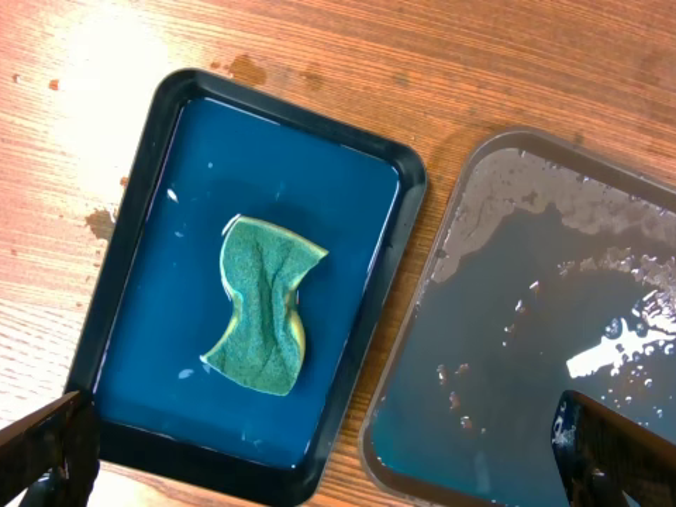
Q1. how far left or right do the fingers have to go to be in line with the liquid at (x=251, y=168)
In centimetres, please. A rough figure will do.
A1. Left: 5 centimetres

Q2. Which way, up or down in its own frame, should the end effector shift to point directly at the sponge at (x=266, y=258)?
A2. Down

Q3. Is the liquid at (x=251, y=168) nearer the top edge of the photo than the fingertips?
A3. Yes

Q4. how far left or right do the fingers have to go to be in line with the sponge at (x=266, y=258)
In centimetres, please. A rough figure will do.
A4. Left: 4 centimetres

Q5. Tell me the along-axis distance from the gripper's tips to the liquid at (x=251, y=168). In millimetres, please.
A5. 257 millimetres

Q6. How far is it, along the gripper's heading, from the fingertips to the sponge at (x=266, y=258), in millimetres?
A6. 208 millimetres

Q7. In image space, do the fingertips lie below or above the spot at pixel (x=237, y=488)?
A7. Above

